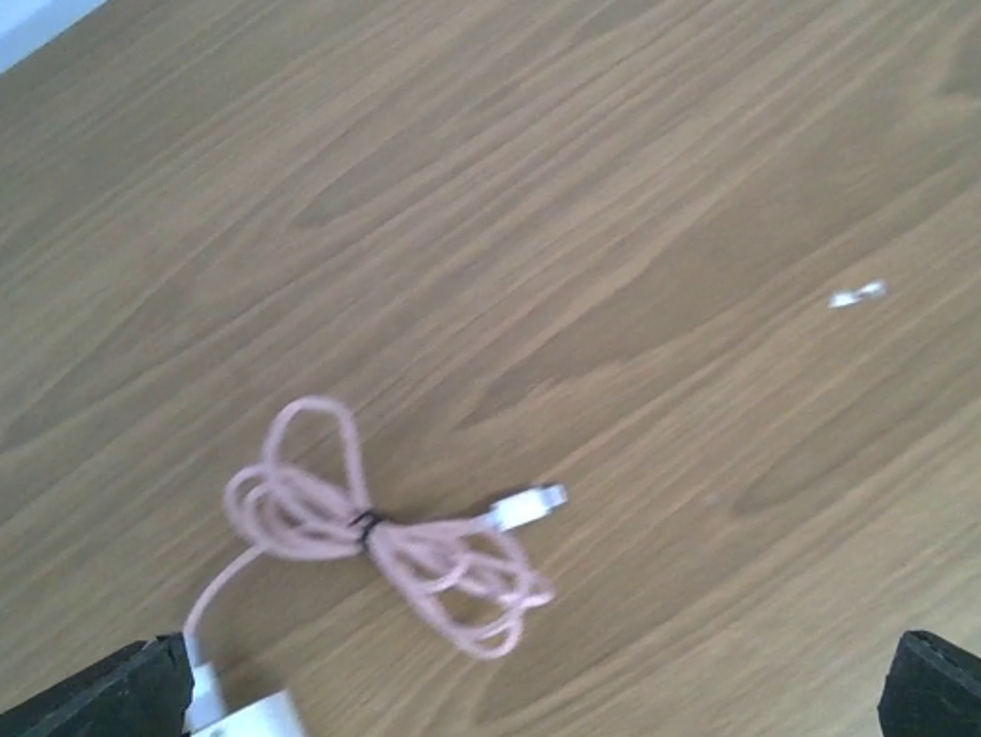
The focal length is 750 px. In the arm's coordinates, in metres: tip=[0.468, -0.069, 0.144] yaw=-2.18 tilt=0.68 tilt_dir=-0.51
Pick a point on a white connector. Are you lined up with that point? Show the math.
White connector: at (531, 504)
Spot straight below the gripper: (568, 633)
Error right in the picture: about -0.009 m
Error up in the picture: about 0.038 m
Picture right, in the arm's axes = (cos(yaw), sin(yaw)) = (cos(-2.18), sin(-2.18)) = (-0.572, -0.820)
Picture up, in the arm's axes = (-sin(yaw), cos(yaw)) = (0.820, -0.572)
Move = error right * picture right + error up * picture up = -0.009 * (-0.572, -0.820) + 0.038 * (0.820, -0.572) = (0.036, -0.014) m
Goal = tip + move = (0.468, -0.069) + (0.036, -0.014) = (0.504, -0.083) m
Distance to move = sqrt(0.036^2 + (-0.014)^2) = 0.039 m
Lined up (within 0.02 m)? 0.039 >= 0.02, so no
